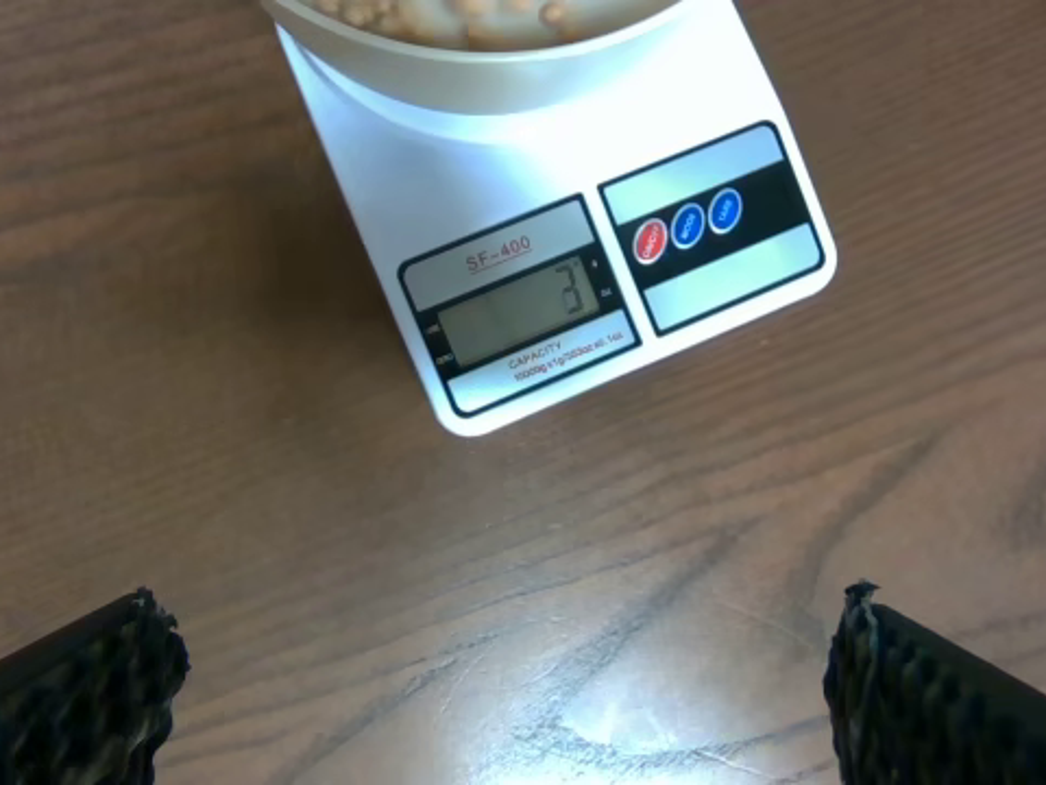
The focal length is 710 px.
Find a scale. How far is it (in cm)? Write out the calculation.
Position in the image: (593, 227)
Opposite edges: (364, 240), (763, 74)
Size in the image = sqrt((763 - 364)^2 + (240 - 74)^2) = 432 px
Physical size ≈ 14.8 cm
Depth = focal length * physical size / size in the image = 710 * 14.8 / 432 = 24.3 cm
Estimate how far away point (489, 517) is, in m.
0.24
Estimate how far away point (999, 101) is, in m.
0.27
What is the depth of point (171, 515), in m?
0.24
